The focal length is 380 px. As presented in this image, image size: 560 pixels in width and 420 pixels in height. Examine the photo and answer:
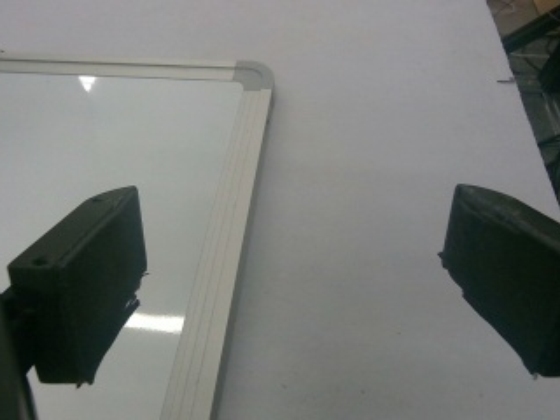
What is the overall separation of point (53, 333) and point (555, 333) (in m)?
0.091

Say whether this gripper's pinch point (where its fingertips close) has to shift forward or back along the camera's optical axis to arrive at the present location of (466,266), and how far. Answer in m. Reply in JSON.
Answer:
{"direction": "back", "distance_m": 0.020}

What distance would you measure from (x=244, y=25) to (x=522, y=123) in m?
0.190

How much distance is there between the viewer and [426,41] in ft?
0.848

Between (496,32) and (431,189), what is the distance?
15.2cm

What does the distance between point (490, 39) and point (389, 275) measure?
0.639 feet

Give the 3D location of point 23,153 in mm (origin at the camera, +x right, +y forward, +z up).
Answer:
(-136, 196, 30)

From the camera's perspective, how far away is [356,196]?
0.619ft

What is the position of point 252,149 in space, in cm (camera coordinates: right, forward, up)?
(-1.4, 19.0, 3.0)

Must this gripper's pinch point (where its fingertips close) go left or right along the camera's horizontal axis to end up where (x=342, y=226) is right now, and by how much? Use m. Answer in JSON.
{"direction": "right", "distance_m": 0.024}

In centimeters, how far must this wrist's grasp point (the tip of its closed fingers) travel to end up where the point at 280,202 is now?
7.6

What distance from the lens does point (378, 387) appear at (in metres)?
0.141

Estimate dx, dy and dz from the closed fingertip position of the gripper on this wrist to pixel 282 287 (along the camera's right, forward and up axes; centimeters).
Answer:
(-0.4, 5.0, -2.7)

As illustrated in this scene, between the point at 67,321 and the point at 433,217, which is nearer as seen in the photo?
the point at 67,321

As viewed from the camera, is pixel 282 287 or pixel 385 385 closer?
pixel 385 385

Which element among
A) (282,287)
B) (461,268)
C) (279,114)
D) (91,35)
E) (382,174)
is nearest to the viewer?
(461,268)

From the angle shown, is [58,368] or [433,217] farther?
[433,217]

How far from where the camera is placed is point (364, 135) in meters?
0.211

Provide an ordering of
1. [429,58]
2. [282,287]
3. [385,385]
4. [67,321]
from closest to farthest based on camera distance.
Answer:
1. [67,321]
2. [385,385]
3. [282,287]
4. [429,58]

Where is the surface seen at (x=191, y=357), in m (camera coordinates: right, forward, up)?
(-0.032, 0.136, -0.053)

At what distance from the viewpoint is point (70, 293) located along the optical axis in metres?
0.065

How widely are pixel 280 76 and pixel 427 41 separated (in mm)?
105

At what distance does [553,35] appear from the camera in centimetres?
132.7

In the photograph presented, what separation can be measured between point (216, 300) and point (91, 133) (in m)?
0.122

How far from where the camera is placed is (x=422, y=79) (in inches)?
9.33

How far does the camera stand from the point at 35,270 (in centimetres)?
6.3

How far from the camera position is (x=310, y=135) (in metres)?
0.212
